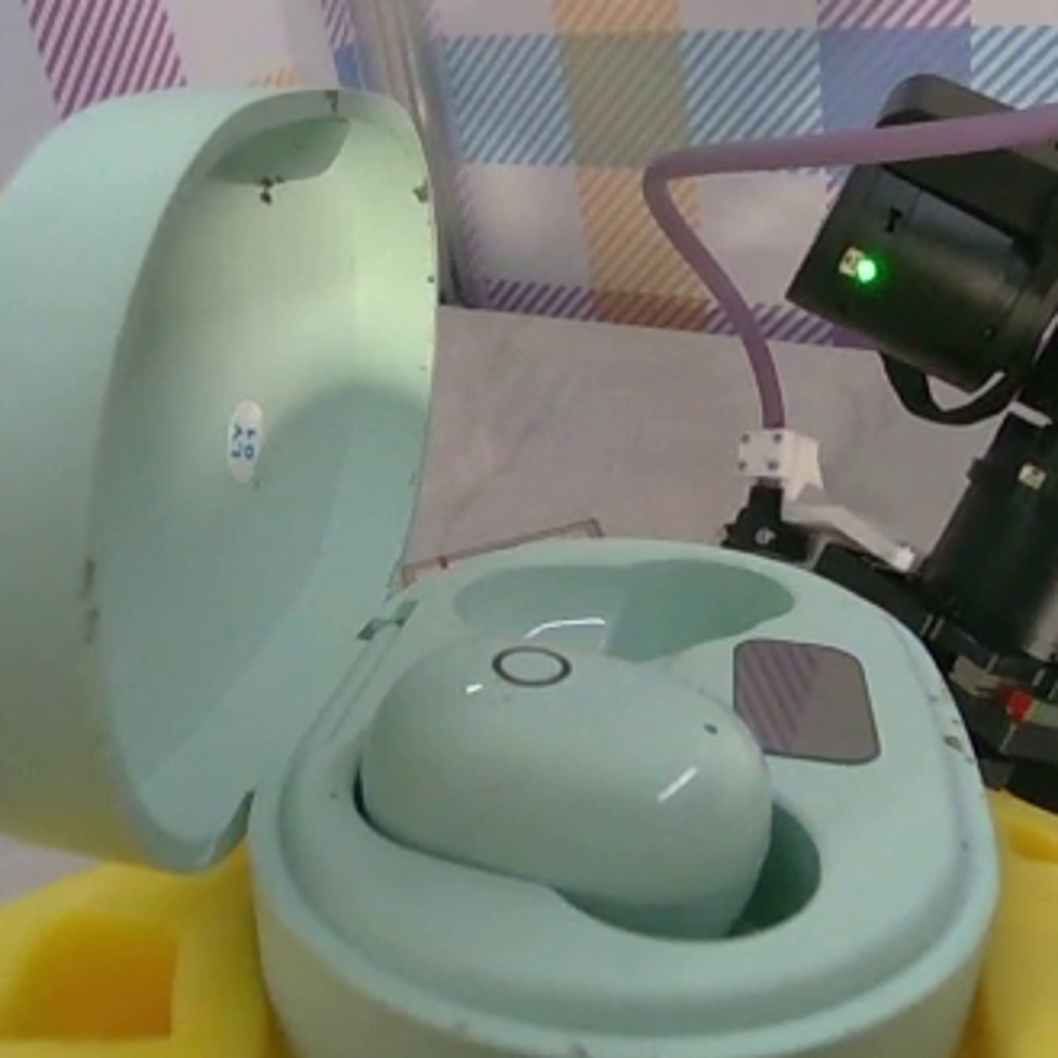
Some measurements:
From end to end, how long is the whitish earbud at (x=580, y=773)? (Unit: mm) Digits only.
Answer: 24
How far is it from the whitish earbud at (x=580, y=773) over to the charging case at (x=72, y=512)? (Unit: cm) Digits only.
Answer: 3.0
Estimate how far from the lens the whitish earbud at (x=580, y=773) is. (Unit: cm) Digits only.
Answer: 7.0
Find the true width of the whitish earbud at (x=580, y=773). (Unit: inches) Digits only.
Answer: 0.6
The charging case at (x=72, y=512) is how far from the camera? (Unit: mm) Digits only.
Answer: 65
